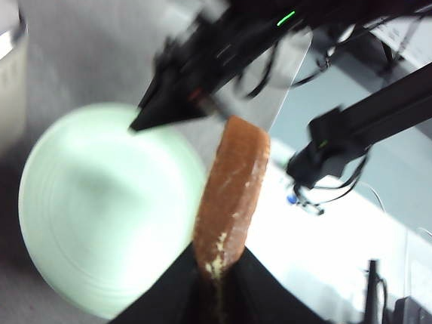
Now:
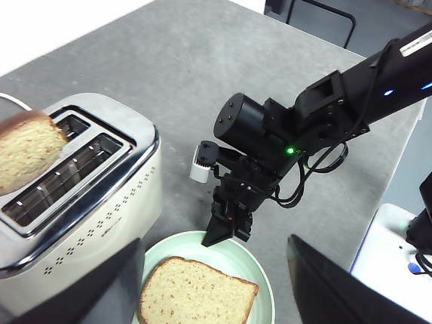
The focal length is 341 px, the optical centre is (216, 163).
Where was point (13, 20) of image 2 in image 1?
out of view
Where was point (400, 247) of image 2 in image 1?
[282, 178]
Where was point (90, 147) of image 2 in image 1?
out of view
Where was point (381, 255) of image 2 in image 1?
[266, 186]
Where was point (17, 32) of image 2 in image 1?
out of view
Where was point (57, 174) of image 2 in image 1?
out of view
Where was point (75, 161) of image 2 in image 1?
out of view
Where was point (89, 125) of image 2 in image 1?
out of view
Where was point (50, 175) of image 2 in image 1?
out of view
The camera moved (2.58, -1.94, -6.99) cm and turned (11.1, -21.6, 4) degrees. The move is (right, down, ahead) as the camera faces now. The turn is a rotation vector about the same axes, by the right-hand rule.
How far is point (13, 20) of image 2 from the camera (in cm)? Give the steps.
Same point in image 1: out of view, so can't triangulate
Depth by eye ≈ 72.0 cm
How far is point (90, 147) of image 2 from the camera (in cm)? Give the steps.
Same point in image 1: out of view, so can't triangulate
Depth by eye ≈ 42.2 cm
